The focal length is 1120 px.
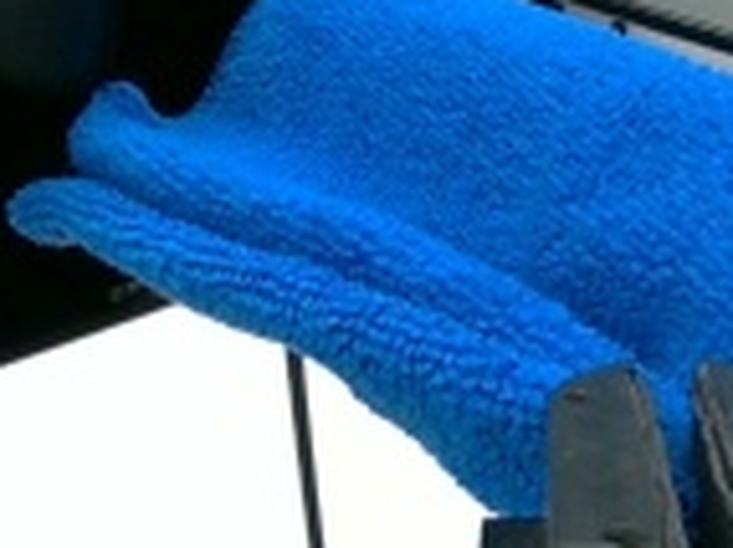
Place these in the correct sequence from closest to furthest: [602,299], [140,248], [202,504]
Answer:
[602,299] < [140,248] < [202,504]

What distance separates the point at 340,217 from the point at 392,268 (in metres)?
0.014

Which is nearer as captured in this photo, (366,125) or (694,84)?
(694,84)

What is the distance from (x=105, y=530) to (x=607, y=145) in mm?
384

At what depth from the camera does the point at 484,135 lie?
16.9cm

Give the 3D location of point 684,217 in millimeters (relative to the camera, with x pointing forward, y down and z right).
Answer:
(143, -8, 42)

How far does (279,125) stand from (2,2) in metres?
0.043

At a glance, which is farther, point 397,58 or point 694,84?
point 397,58

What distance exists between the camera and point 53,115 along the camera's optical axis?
160.8 cm

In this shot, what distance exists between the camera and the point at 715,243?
13.7 cm

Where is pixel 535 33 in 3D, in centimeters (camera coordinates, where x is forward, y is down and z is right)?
(17.3, -3.7, 2.6)

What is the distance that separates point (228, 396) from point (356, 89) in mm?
399

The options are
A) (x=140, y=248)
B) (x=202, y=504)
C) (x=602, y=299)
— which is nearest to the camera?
(x=602, y=299)

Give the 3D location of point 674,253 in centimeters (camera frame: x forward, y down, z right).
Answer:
(14.1, -0.3, 4.0)

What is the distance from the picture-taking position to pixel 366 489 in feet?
1.634

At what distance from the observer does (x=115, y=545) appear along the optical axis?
1.577 feet

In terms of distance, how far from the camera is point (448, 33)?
18.1 cm

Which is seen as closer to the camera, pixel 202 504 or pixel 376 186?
pixel 376 186

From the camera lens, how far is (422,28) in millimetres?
185

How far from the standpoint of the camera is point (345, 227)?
16.5 centimetres

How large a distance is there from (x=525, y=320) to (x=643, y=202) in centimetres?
2.4

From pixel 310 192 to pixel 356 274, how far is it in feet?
0.061

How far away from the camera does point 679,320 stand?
0.136 meters
